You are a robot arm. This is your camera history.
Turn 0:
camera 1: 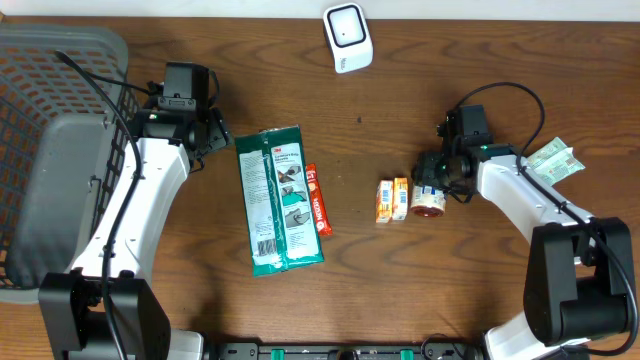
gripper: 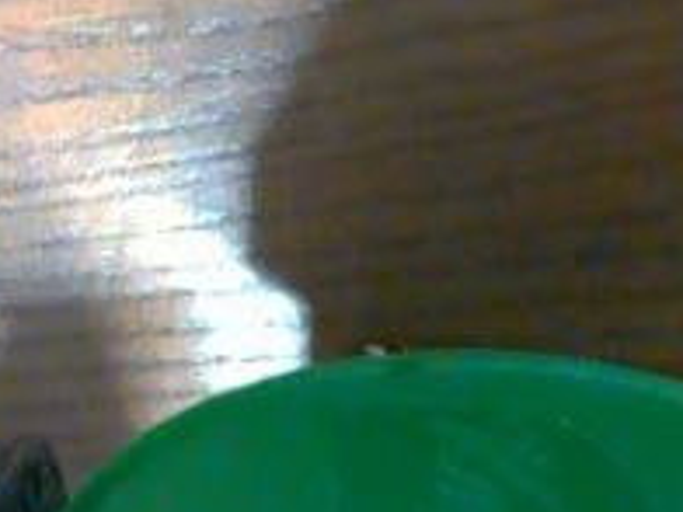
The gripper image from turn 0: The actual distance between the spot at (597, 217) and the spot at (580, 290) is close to 0.8 centimetres.
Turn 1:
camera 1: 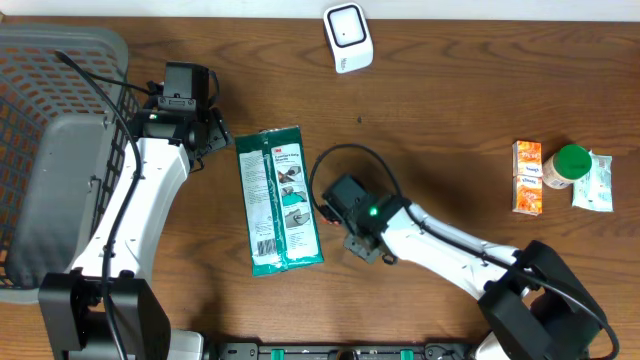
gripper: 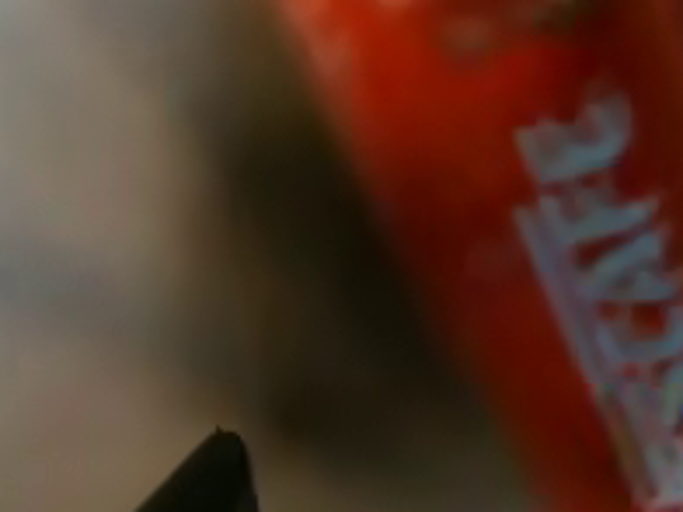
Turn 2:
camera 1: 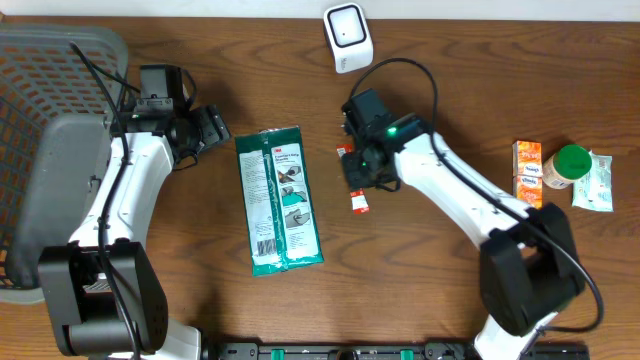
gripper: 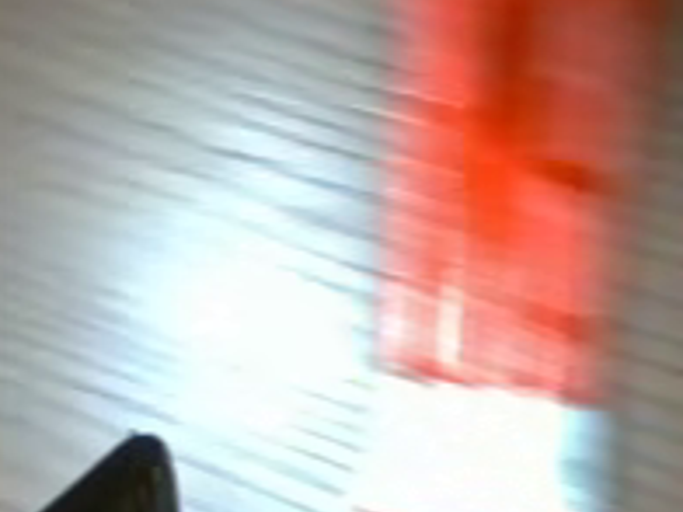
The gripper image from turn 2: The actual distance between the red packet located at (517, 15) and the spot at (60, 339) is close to 8.8 centimetres.
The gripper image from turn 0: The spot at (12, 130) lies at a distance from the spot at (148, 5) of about 2.2 centimetres.
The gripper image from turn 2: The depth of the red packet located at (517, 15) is 14.4 centimetres.
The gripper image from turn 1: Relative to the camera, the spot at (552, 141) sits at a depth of 9.0 centimetres.
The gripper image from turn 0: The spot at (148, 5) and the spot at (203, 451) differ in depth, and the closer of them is the spot at (203, 451).
